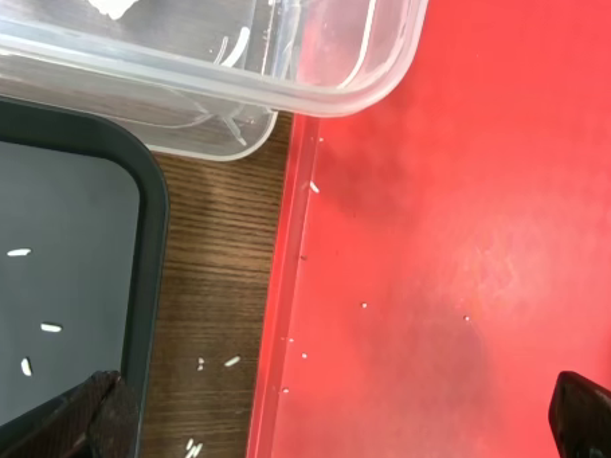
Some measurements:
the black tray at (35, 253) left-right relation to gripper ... Left
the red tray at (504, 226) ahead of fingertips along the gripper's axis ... 14 cm
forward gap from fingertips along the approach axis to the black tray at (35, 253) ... 7 cm
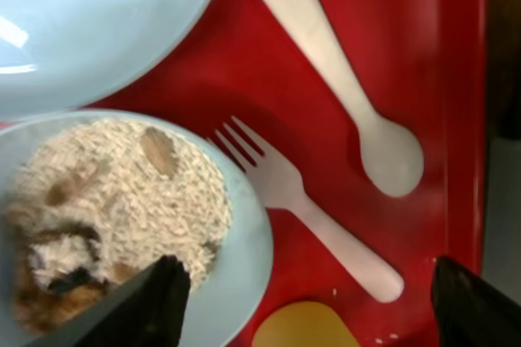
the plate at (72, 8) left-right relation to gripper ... Left
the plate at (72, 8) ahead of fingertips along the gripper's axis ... 8 cm
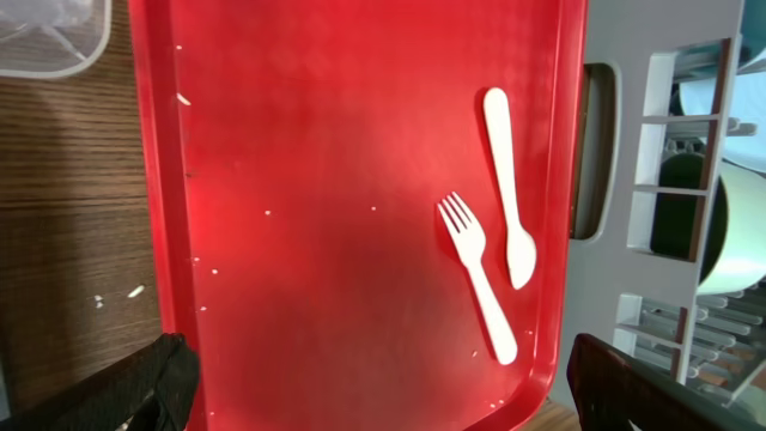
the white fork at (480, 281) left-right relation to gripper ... Right
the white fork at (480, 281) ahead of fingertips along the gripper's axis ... 16 cm
